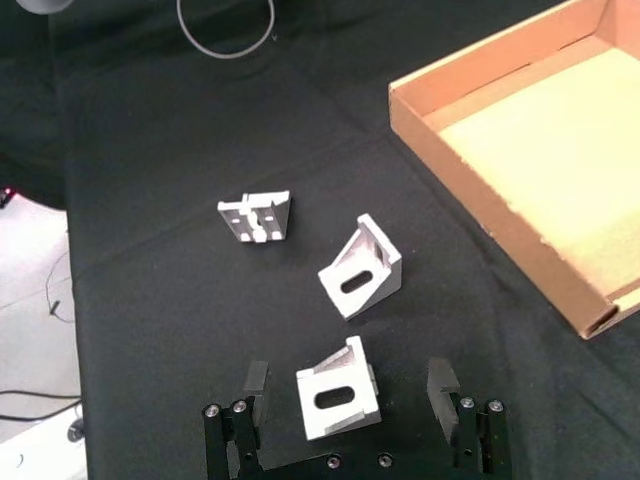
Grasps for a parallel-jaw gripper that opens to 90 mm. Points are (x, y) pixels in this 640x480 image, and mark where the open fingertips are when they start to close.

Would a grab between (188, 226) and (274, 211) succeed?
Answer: No

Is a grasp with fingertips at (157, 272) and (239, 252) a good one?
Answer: No

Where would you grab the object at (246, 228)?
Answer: [[212, 229], [311, 223]]

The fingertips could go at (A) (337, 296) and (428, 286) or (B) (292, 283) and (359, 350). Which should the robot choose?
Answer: A

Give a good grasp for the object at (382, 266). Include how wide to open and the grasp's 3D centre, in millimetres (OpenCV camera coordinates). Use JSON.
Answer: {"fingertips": [[340, 233], [405, 310]], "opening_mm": 66, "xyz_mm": [31, 17, 240]}

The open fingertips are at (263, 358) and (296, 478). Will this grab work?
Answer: No

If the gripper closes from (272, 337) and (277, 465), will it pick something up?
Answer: No

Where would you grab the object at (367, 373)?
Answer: [[283, 410], [395, 375]]

